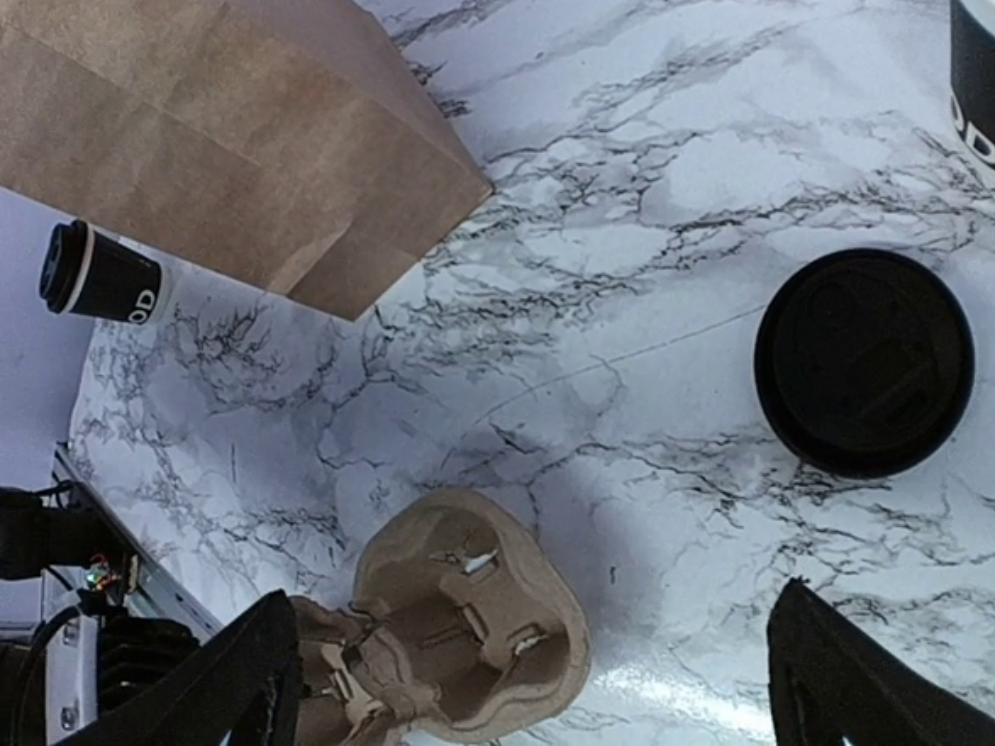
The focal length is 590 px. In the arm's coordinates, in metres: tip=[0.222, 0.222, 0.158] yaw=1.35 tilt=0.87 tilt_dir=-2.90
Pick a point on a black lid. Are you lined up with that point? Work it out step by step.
Black lid: pixel (865, 356)
Spot straight below the gripper: (704, 556)
Offset right in the picture: about 0.071 m
Offset up in the picture: about 0.068 m
Picture right, in the arm's axes = (cos(yaw), sin(yaw)) = (cos(1.35), sin(1.35)) = (0.219, 0.976)
Picture up, in the arm's axes = (-sin(yaw), cos(yaw)) = (-0.976, 0.219)
Move = offset right * picture right + offset up * picture up = 0.071 * (0.219, 0.976) + 0.068 * (-0.976, 0.219) = (-0.051, 0.084) m
Goal = tip + move = (0.222, 0.222) + (-0.051, 0.084) = (0.171, 0.306) m
Distance to move = sqrt((-0.051)^2 + 0.084^2) = 0.098 m
Lined up (within 0.02 m)? 0.098 >= 0.02, so no
